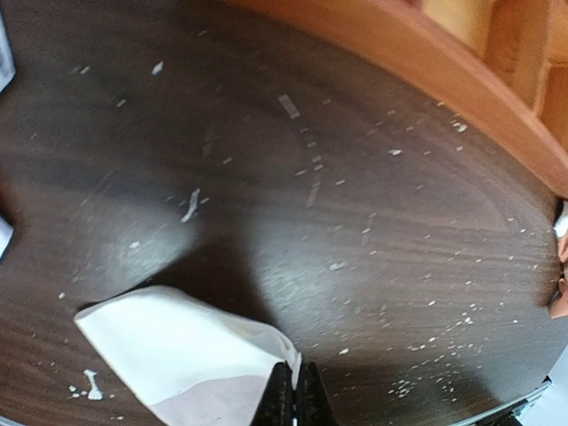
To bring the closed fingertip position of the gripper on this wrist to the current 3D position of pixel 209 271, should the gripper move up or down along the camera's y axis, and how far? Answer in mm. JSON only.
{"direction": "up", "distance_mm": 27}

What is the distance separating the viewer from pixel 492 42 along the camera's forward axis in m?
0.130

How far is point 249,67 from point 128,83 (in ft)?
0.177

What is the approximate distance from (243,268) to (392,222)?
86 mm

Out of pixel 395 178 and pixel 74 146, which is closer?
pixel 74 146

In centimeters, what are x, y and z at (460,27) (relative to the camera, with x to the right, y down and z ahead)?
(9.7, -11.3, 12.9)

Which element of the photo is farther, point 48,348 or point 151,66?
point 48,348

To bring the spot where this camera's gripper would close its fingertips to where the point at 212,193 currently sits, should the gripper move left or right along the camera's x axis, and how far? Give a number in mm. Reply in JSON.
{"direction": "left", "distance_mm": 37}

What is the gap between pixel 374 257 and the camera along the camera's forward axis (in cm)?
16.8

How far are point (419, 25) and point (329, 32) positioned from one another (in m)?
0.043

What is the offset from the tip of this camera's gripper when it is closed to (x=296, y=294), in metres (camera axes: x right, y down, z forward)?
(0.001, -0.012, 0.068)

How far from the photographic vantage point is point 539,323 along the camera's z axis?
28.6 centimetres

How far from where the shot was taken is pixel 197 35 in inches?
4.21

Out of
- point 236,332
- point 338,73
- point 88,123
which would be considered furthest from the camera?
point 236,332

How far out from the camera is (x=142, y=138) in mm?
116

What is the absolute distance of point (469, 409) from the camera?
30.9 cm

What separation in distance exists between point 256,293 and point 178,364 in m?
0.065

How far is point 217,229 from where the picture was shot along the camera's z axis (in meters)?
0.138

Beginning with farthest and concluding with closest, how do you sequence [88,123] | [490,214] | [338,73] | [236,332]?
[490,214], [236,332], [338,73], [88,123]

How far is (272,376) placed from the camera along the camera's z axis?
8.1cm

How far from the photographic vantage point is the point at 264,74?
0.120 metres

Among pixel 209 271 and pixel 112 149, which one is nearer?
pixel 112 149

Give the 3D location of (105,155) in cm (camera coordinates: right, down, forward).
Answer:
(-8.4, -2.9, 11.3)

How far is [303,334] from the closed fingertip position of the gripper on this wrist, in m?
0.082

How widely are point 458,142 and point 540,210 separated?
136 mm

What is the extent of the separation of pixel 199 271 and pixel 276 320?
54 mm

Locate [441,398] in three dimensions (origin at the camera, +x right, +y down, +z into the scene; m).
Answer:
(0.164, 0.195, 0.262)
